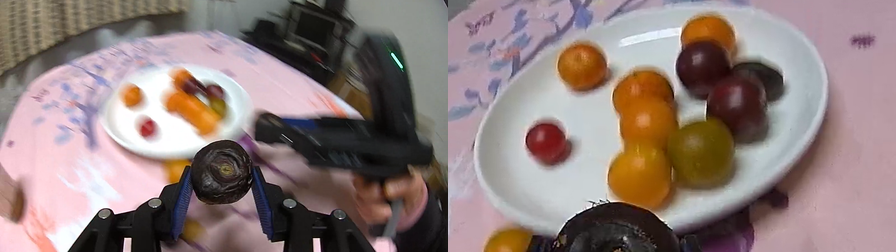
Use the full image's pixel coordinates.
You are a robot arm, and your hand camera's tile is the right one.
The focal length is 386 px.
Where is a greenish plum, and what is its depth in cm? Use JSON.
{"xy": [702, 152], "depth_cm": 19.9}
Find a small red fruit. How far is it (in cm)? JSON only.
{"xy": [546, 142], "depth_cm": 26.2}
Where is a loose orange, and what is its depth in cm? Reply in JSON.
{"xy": [505, 250], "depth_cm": 19.9}
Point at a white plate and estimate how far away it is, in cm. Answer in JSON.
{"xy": [800, 98], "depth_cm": 23.3}
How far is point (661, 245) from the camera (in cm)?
11.2
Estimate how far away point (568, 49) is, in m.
0.33
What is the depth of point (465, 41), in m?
0.58
